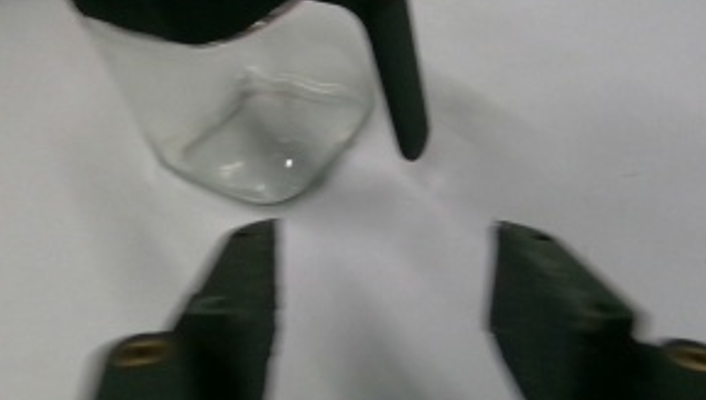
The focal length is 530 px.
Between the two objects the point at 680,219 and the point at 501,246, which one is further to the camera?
the point at 680,219

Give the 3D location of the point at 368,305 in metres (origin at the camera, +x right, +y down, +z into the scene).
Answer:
(0.005, 0.031, 0.155)

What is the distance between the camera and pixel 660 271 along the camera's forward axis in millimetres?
150

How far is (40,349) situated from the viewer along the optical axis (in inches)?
6.29

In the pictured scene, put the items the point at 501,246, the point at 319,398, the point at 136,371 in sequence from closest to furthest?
the point at 136,371
the point at 501,246
the point at 319,398

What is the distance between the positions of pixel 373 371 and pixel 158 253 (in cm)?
8.6

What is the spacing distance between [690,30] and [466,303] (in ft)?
0.518

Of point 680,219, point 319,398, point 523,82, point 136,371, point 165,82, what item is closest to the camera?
point 136,371

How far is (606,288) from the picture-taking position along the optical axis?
2.96 inches

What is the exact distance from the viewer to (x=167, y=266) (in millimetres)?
175

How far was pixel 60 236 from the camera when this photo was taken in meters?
0.192

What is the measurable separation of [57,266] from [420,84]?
13.8 cm

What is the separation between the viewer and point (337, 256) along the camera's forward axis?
168mm

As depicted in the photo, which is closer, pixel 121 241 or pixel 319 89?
pixel 121 241

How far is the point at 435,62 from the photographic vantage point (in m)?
0.229

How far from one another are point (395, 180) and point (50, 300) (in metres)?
0.123

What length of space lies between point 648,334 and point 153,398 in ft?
0.415

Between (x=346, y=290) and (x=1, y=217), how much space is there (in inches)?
5.73

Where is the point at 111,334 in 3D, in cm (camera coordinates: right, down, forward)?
(-7.4, 4.2, 16.0)

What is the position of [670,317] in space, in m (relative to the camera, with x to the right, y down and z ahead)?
(0.083, 0.031, 0.140)

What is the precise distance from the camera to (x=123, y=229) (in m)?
0.189

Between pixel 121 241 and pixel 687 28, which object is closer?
pixel 121 241

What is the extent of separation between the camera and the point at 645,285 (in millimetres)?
148
